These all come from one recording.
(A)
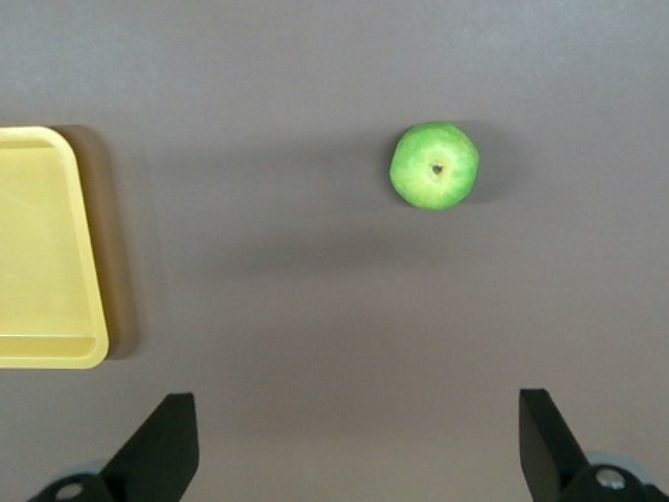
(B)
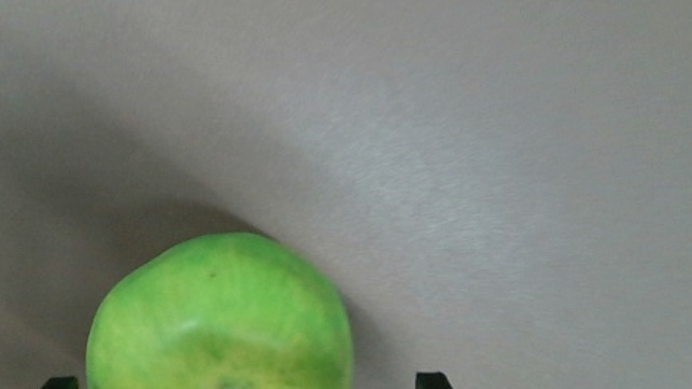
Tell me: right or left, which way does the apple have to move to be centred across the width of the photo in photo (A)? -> left
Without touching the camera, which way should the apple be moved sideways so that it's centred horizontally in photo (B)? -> right
